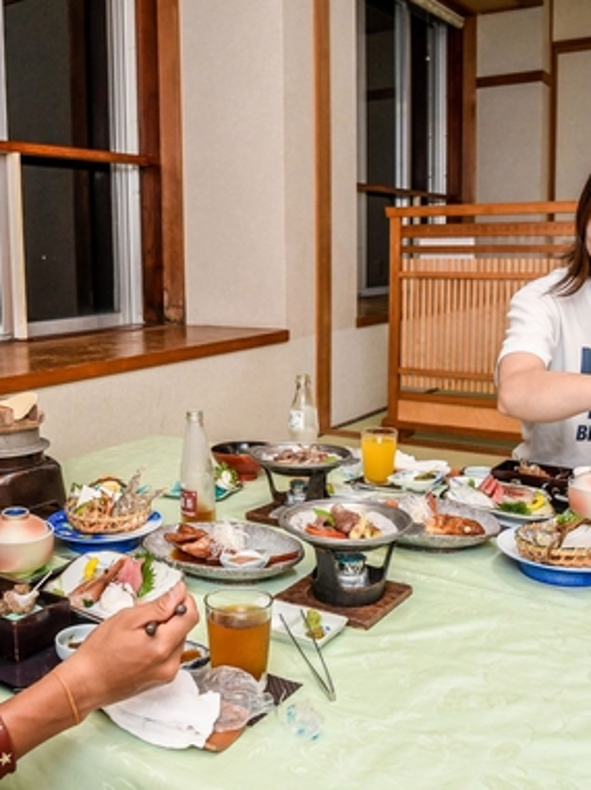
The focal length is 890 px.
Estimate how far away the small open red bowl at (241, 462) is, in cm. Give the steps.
Opposite edges: (213, 445), (265, 444)
Physical size ≈ 11.4 cm
Size in pixels = √((265 − 213)² + (445 − 444)²) = 52 px
Depth = focal length × physical size / size in pixels = 890 × 11.4 / 52 = 195.1 cm
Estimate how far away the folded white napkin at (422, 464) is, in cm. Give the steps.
Opposite edges: (394, 461), (448, 464)
Physical size ≈ 11.5 cm
Size in pixels = √((448 − 394)² + (464 − 461)²) = 54 px
Depth = focal length × physical size / size in pixels = 890 × 11.5 / 54 = 189.5 cm
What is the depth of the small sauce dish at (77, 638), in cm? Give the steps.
Opposite edges: (93, 623), (59, 659)
Physical size ≈ 6.0 cm
Size in pixels = √((93 − 59)² + (659 − 623)²) = 50 px
Depth = focal length × physical size / size in pixels = 890 × 6.0 / 50 = 106.8 cm
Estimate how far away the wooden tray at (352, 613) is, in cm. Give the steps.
Opposite edges: (275, 594), (401, 603)
Physical size ≈ 17.5 cm
Size in pixels = √((401 − 275)² + (603 − 594)²) = 126 px
Depth = focal length × physical size / size in pixels = 890 × 17.5 / 126 = 123.6 cm
